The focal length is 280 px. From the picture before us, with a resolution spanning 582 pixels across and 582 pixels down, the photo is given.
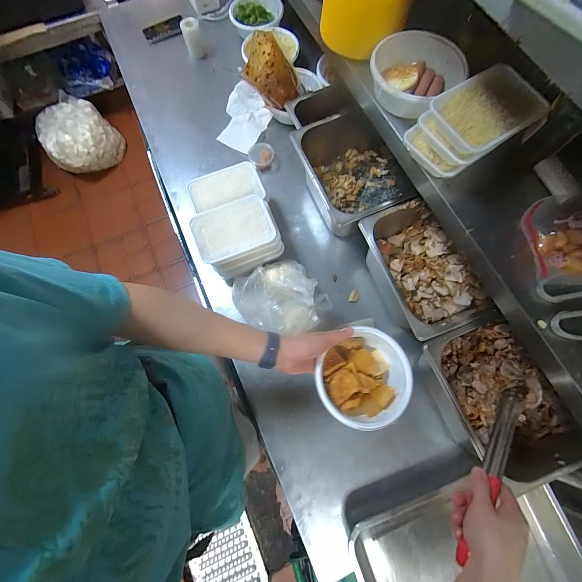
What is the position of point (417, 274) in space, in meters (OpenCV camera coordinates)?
(0.296, -0.039, 0.657)

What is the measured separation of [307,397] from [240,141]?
72.9 cm

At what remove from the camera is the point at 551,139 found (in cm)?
45.4

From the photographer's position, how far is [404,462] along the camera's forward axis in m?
0.582

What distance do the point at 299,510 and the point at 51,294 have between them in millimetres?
587

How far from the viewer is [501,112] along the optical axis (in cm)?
43.7

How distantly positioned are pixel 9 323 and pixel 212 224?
422 mm

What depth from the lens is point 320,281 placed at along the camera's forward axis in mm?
716

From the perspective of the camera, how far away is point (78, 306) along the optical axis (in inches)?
11.76

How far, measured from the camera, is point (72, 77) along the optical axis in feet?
5.699

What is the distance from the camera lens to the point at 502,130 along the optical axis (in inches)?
16.96

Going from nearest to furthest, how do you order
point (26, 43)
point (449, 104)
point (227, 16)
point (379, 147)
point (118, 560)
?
point (118, 560) < point (449, 104) < point (379, 147) < point (227, 16) < point (26, 43)

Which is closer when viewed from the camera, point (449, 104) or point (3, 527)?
point (3, 527)

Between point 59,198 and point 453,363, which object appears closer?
point 453,363

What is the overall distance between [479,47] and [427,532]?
921mm

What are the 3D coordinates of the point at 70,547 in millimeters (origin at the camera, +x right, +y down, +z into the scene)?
(-143, 166, 183)

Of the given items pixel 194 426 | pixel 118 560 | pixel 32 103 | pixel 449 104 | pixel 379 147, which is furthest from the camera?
pixel 32 103

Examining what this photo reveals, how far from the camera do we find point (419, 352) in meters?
0.642

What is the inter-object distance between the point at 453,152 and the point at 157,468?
1.936 ft

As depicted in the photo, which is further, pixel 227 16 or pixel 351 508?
pixel 227 16

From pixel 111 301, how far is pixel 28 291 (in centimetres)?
9.6

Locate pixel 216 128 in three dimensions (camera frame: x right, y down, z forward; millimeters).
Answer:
(-229, -501, 866)

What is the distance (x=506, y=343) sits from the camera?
0.559 m
